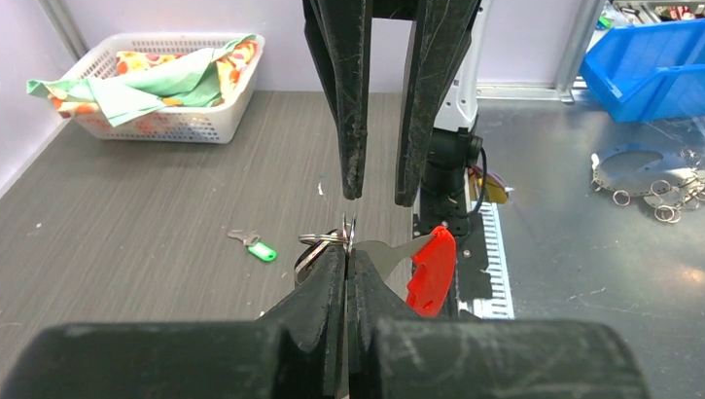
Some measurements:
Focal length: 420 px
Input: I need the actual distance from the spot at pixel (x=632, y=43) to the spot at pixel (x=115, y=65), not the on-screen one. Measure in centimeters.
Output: About 102.3 cm apart.
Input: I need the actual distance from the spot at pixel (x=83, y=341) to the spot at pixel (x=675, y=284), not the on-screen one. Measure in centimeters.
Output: About 68.3 cm apart.
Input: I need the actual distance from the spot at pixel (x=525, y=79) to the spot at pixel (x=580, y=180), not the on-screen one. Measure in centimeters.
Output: About 27.8 cm apart.
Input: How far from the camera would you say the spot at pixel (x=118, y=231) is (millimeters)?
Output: About 651 mm from the camera.
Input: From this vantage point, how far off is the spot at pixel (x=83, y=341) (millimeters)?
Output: I'd say 33 mm.
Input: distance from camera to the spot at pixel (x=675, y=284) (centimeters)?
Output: It's 54.3 cm away.
